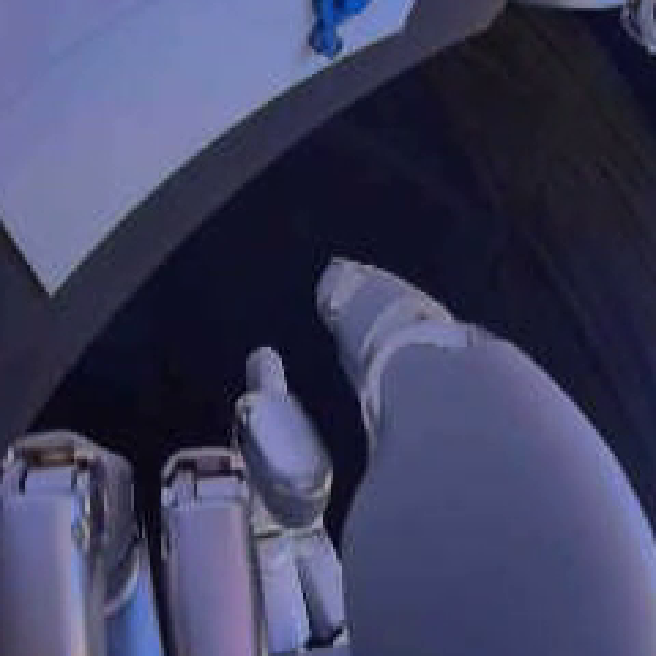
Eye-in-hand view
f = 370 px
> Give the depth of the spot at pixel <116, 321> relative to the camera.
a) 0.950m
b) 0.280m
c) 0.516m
b) 0.280m
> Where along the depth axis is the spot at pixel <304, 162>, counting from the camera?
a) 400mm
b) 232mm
a) 400mm
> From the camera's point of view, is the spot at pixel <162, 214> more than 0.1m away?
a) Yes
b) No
a) Yes
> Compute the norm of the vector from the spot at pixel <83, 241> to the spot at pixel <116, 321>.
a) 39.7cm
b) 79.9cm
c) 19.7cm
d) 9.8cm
d) 9.8cm
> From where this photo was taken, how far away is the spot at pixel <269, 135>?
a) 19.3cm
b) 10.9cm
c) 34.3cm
c) 34.3cm
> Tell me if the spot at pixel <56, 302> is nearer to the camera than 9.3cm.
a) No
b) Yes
a) No
